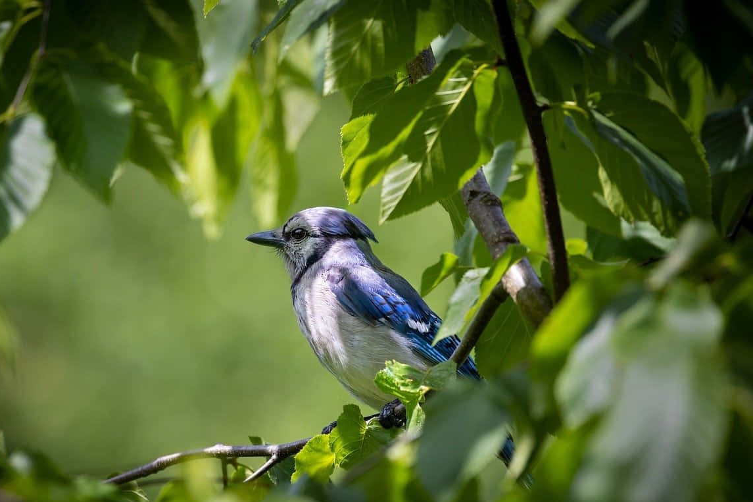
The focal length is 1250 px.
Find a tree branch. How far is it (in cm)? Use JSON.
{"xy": [223, 454], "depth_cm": 83.9}
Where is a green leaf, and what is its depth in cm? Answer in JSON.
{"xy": [425, 137], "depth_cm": 74.7}
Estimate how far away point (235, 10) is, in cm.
63.5
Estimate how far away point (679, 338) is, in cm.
57.1
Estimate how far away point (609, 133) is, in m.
0.744
